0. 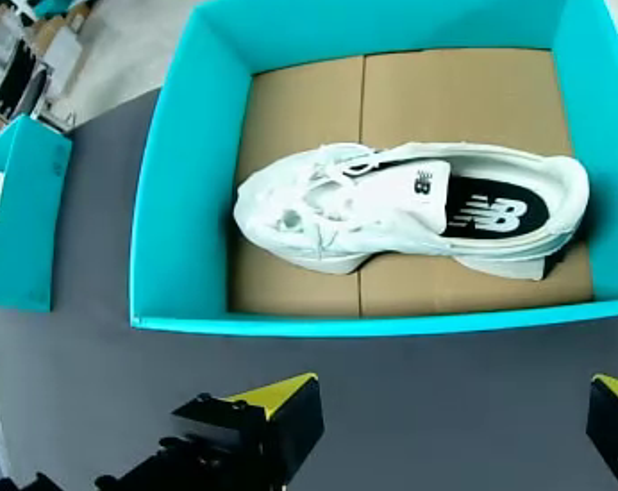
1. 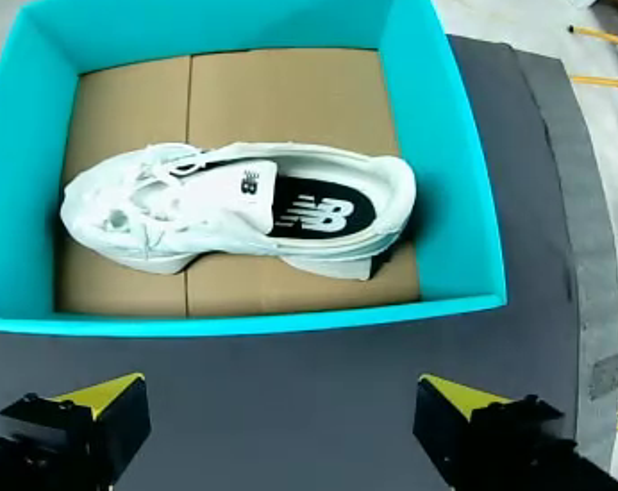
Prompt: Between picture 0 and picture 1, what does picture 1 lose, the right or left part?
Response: left

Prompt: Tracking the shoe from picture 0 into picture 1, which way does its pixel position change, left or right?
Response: left

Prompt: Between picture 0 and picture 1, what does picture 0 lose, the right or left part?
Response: right

